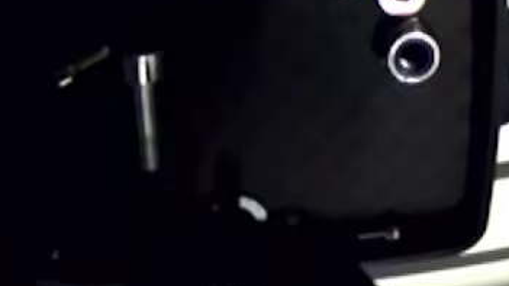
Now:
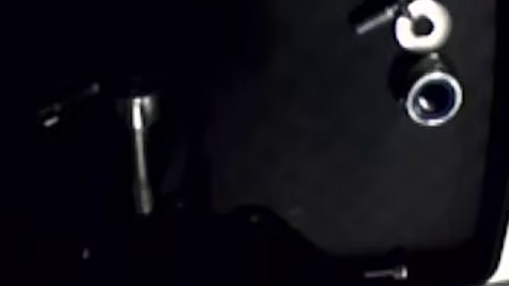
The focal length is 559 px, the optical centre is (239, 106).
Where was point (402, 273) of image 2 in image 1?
[394, 235]
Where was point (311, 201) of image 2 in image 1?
[305, 160]
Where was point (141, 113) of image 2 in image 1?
[146, 70]
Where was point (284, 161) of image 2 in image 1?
[280, 121]
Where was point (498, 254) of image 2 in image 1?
[484, 220]
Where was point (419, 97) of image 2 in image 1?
[400, 57]
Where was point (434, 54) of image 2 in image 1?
[414, 18]
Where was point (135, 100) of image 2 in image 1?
[141, 58]
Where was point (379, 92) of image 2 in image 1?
[362, 51]
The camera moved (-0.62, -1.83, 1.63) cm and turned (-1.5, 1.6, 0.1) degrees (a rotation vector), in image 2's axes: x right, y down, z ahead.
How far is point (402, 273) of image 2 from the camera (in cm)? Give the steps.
Match in image 1: (394, 235)
Lens distortion: too large to triangulate
Depth ~ 20.2 cm
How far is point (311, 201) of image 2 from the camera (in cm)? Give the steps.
Match in image 1: (305, 160)
Lens distortion: small
Corrected for the turn = (305, 160) rotated by (1.5, -1.6, -0.1) degrees = (289, 145)
Parallax in y = 145 - 201 = -56 px
Pixels from centre = 145 - 106 = 39 px
Depth = (focal length * move down - pixels from centre * move ahead) / parallax = (559 * (-1.83) - 39 * 1.63) / (-56) = (-1022.97 - 63.57) / (-56) = -1086.54 / (-56) = 19.4 cm
